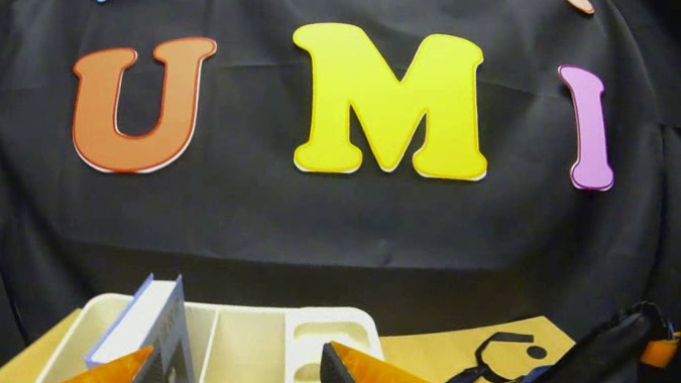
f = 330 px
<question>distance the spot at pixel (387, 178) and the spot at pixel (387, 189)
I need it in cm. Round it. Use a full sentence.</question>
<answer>The straight-line distance between the spot at pixel (387, 178) and the spot at pixel (387, 189) is 2 centimetres.</answer>
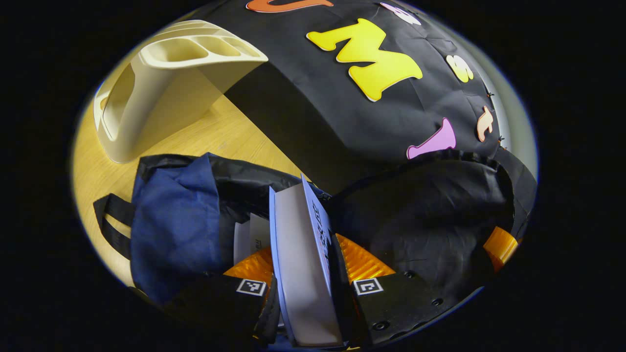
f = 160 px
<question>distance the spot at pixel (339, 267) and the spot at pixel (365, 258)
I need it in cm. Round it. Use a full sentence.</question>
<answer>The straight-line distance between the spot at pixel (339, 267) and the spot at pixel (365, 258) is 2 centimetres.</answer>
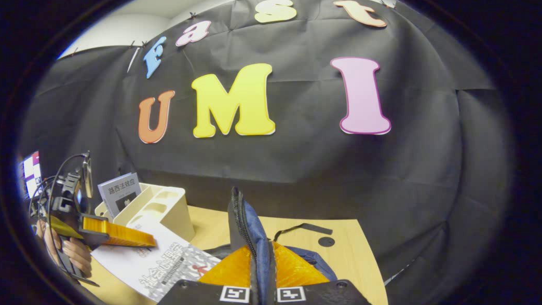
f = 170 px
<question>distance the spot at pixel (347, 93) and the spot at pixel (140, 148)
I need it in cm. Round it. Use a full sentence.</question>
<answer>The straight-line distance between the spot at pixel (347, 93) and the spot at pixel (140, 148) is 103 centimetres.</answer>
